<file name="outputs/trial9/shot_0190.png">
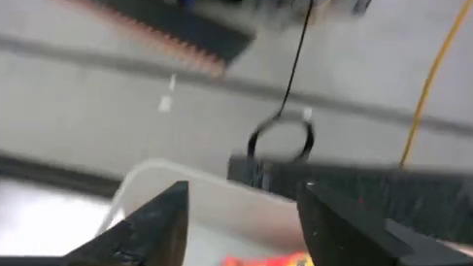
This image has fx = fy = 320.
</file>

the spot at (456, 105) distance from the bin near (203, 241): 1949 mm.
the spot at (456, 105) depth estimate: 1785 mm.
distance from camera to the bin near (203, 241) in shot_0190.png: 283 mm.
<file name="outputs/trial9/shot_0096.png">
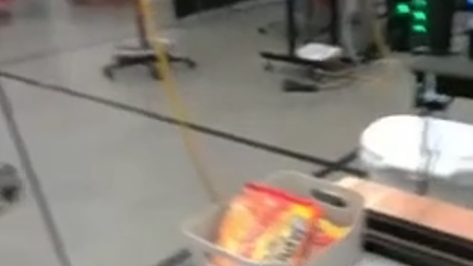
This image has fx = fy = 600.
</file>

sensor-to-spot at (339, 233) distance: 698 mm.
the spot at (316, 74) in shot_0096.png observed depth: 4526 mm.
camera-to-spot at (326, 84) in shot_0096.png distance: 4351 mm.
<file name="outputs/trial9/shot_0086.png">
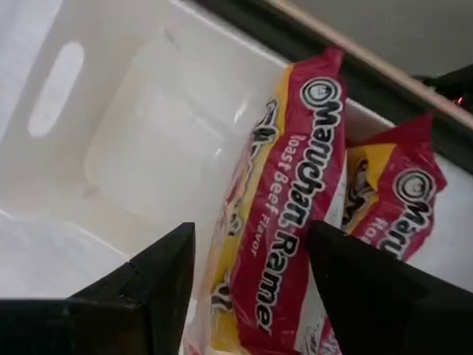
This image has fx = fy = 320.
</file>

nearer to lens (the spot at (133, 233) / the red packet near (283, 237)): The red packet near (283, 237).
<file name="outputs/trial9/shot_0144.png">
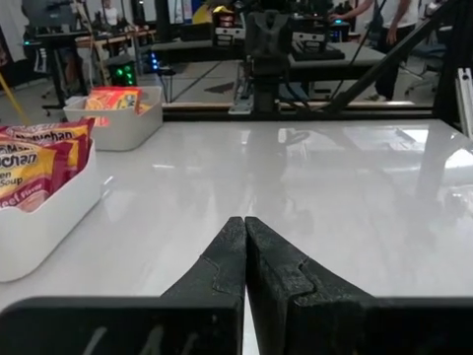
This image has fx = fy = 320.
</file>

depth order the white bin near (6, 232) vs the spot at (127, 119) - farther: The spot at (127, 119).
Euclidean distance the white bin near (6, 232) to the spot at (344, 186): 392 mm.
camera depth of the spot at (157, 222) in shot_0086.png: 236 mm.
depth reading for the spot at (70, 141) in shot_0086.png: 233 mm.
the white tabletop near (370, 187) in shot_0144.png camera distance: 435 mm.
